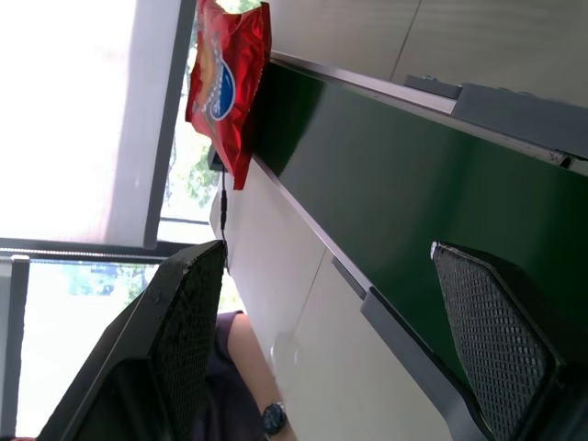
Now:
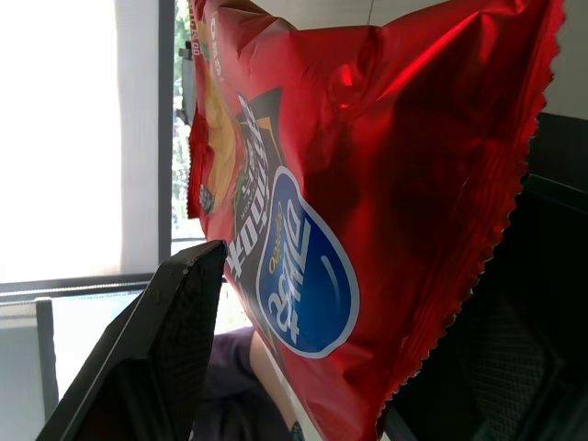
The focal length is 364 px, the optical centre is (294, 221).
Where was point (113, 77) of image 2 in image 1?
[127, 45]
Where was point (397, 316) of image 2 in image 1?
moved
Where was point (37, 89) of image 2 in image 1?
[46, 44]
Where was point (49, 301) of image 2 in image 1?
[27, 261]
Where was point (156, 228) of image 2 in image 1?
[147, 202]
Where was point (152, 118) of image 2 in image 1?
[159, 92]
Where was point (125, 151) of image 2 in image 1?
[127, 120]
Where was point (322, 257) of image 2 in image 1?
moved
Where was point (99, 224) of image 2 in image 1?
[89, 190]
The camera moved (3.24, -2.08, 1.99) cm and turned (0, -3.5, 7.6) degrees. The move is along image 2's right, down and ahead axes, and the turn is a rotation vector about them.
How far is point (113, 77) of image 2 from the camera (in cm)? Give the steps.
Same point in image 1: (127, 45)
Lens distortion: small
Corrected for the turn = (127, 45) rotated by (0, 3.5, -7.6) degrees = (132, 71)
Parallax in x = 132 - 113 = 19 px
Pixels from centre = 132 - 294 = -162 px
Depth = (focal length * move right - pixels from centre * move ahead) / parallax = (364 * 3.24 - (-162) * 1.99) / 19 = (1179.36 - (-322.38)) / 19 = 1501.74 / 19 = 79.0 cm
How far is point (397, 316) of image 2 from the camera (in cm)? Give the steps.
Same point in image 1: it moved, so can't triangulate
Estimated depth ~ 6.8 cm
